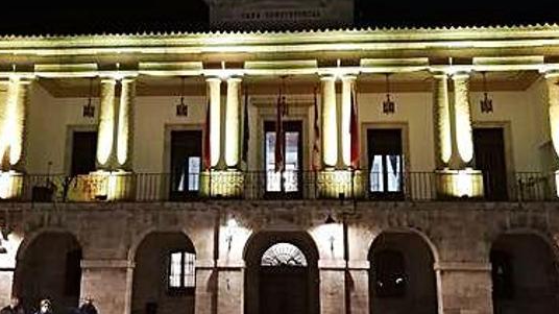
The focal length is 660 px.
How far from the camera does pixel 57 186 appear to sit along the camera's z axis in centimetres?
2133

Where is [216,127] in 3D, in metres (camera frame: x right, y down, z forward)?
(-1.94, -0.90, 20.07)

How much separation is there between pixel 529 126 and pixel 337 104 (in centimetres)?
642

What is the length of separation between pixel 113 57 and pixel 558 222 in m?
14.1

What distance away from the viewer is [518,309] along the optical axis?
21.1m

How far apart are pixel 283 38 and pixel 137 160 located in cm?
634

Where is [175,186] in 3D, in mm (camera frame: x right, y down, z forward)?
(-3457, 969, 21781)

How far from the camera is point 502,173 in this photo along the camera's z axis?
21.4 meters

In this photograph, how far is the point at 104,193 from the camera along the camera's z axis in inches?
770

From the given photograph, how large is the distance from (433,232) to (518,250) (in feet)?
14.0

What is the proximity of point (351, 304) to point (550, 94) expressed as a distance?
28.1 feet

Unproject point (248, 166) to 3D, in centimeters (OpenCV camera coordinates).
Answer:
(-101, 30, 2137)

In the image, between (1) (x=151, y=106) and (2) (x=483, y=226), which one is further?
(1) (x=151, y=106)

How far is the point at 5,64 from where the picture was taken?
67.1 feet

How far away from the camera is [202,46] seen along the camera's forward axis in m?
20.3

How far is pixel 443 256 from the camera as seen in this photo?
18.7 metres

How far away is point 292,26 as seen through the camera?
21.5m

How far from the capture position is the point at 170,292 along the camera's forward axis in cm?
2134

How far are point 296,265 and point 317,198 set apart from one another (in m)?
3.33
